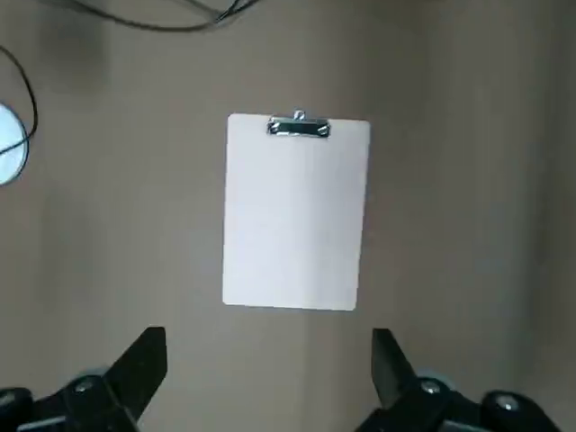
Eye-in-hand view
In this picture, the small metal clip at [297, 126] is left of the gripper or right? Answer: Right
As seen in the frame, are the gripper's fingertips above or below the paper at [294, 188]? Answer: Below
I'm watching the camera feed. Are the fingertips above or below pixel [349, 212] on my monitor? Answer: Below
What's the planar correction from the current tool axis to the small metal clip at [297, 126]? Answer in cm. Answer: Right 1.4 cm, up 14.7 cm
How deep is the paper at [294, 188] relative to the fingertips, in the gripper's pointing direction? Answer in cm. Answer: 41.0 cm
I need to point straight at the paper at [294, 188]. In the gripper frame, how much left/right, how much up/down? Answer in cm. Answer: Right 1.0 cm, up 5.1 cm
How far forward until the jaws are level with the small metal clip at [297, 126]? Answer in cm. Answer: 41.0 cm
